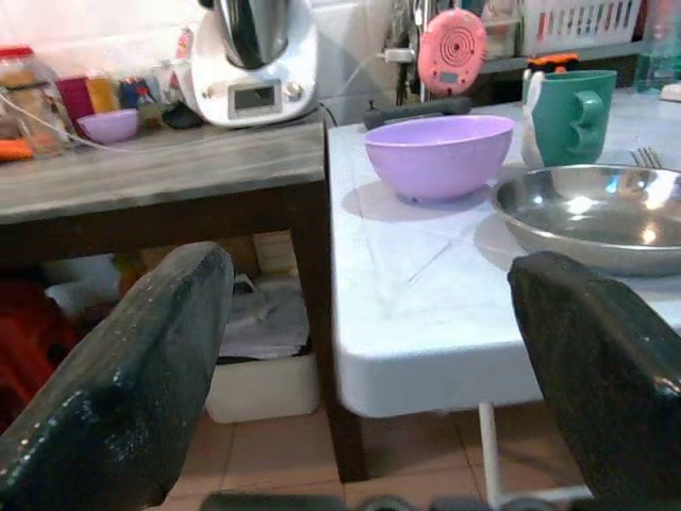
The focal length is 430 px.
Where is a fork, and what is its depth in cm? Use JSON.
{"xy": [646, 157], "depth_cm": 39.8}
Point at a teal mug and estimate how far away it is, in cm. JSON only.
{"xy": [570, 114], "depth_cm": 39.7}
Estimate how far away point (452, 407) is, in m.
0.227
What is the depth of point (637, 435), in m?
0.062
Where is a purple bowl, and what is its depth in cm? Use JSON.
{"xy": [431, 159], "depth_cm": 36.6}
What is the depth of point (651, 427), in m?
0.059
